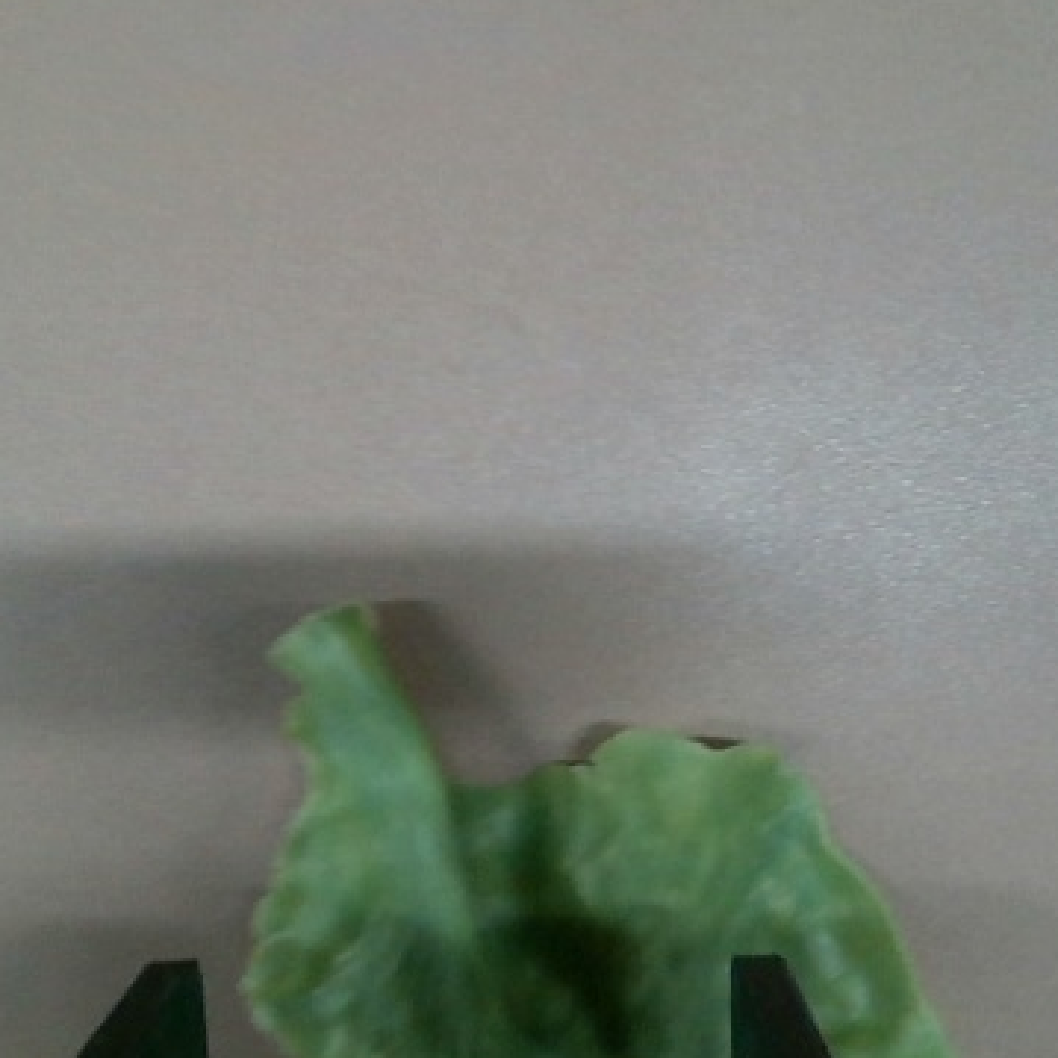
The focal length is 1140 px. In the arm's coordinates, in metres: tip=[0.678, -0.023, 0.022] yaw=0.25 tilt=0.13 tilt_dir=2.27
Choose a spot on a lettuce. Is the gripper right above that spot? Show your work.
Lettuce: pixel (487, 971)
Spot straight below the gripper: (479, 956)
Gap right in the image ≈ 0.000 m
Gap up in the image ≈ -0.003 m
Image right, in the arm's axes = (cos(yaw), sin(yaw)) = (cos(0.25), sin(0.25)) = (0.969, 0.247)
Image up, in the arm's axes = (-sin(yaw), cos(yaw)) = (-0.247, 0.969)
Move = gap right * image right + gap up * image up = 0.000 * (0.969, 0.247) + (-0.003) * (-0.247, 0.969) = (0.001, -0.003) m
New position = tip + move = (0.678, -0.023) + (0.001, -0.003) = (0.679, -0.026) m
Length of the move = sqrt(0.001^2 + (-0.003)^2) = 0.003 m
Lined up (within 0.02 m)? 0.003 < 0.02, so yes
